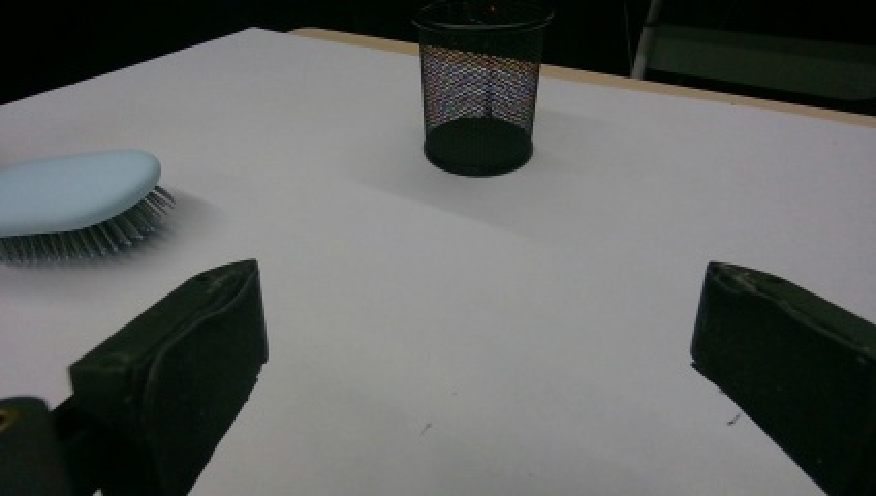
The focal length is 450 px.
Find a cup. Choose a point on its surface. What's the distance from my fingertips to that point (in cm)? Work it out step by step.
Where the fingertips would meet: pixel (472, 273), depth ≈ 11.2 cm
Cup: pixel (482, 36), depth ≈ 25.6 cm
Ahead = object depth − fingertip depth = 25.6 − 11.2 = 14.4 cm
Right of the fingertips ≈ 1.7 cm
Down from the fingertips ≈ -12.7 cm
Total distance = √(ahead² + right² + down²) = √(14.4² + 1.7² + (-12.7)²) = 19.3 cm
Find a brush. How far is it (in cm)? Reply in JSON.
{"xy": [85, 201], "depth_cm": 23.5}
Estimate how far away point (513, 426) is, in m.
0.176
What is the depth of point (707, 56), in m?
1.459
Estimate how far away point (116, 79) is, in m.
0.482
